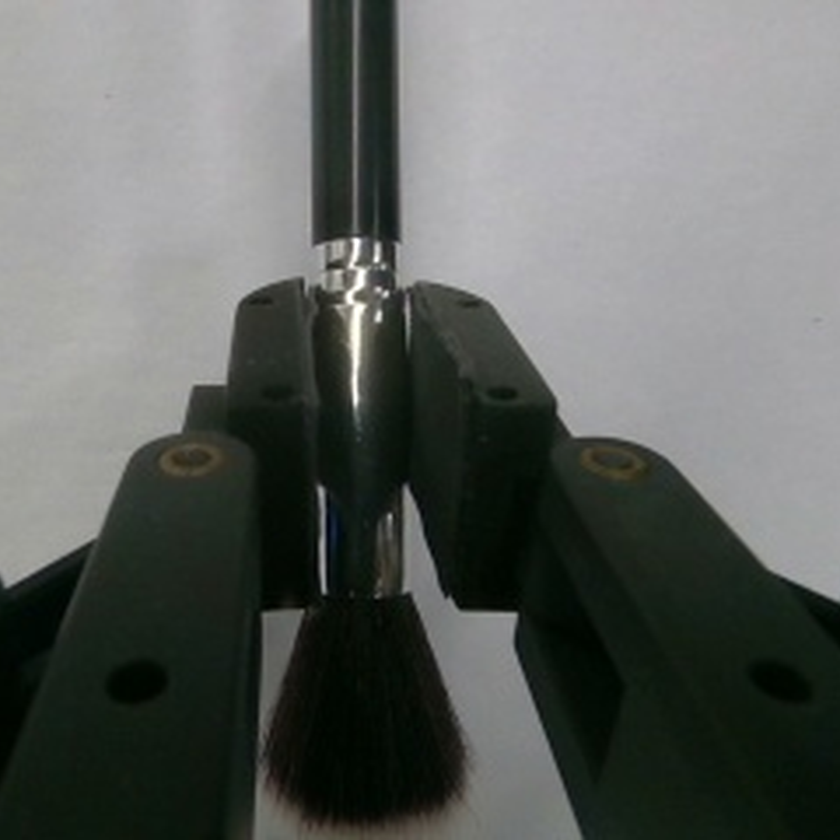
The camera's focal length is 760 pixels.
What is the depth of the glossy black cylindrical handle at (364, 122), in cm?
10.0
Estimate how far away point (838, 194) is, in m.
0.147
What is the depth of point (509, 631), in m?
0.128
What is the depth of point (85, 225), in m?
0.134
